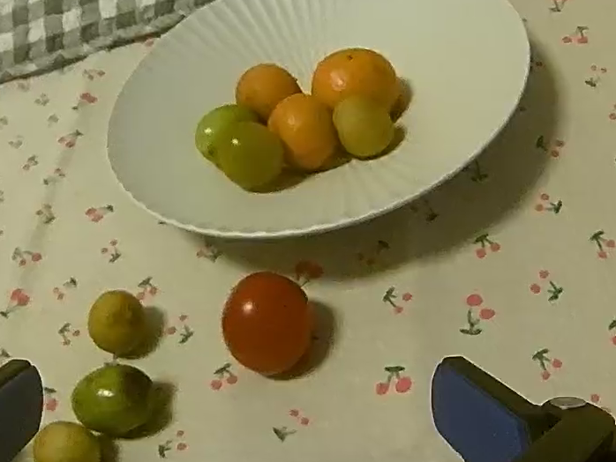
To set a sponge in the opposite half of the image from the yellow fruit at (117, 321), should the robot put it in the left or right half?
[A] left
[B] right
[B] right
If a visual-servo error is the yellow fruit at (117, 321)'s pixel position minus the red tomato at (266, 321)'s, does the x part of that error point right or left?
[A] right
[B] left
[B] left
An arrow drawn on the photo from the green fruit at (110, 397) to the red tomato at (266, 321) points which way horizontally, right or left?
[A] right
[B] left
[A] right
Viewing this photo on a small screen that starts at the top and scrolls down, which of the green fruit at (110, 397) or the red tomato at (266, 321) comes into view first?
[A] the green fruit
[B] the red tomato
[B] the red tomato
